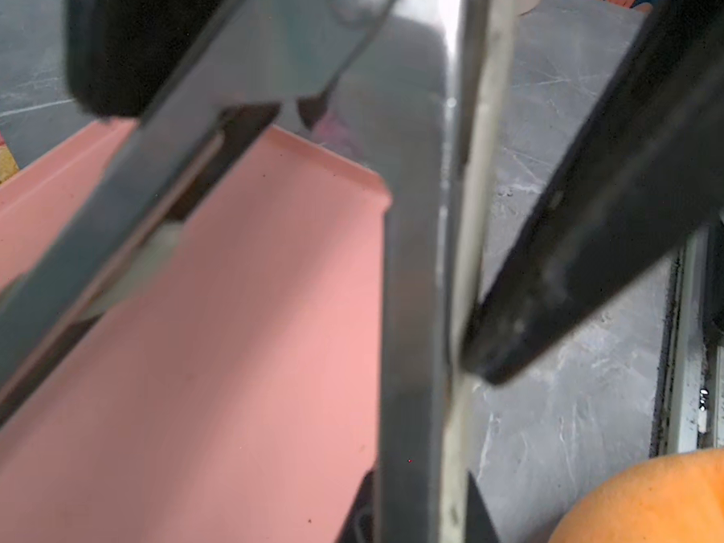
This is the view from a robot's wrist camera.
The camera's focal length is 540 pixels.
For this image, determine the depth of the point at (x=284, y=524). Approximately 25 centimeters
Who is nearer to the camera, the point at (x=573, y=10) or the point at (x=670, y=367)? The point at (x=670, y=367)
How much larger is the depth of the point at (x=514, y=455) than that of the point at (x=392, y=24)? Approximately 22 centimeters
Distance from camera: which is greater, the point at (x=326, y=536) or the point at (x=456, y=526)? The point at (x=326, y=536)
Work out how far the point at (x=284, y=524) is from the point at (x=456, y=526). Approximately 20 centimeters
Say how far the point at (x=670, y=367) is from the point at (x=392, y=24). Approximately 31 centimeters
